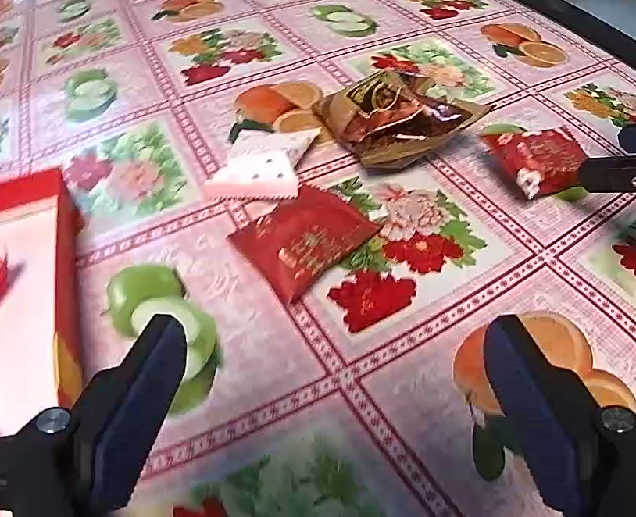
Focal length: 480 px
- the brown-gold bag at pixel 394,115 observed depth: 25.7 centimetres
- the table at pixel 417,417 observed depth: 18.0 centimetres
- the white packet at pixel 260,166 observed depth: 25.4 centimetres
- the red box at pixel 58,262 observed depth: 20.2 centimetres
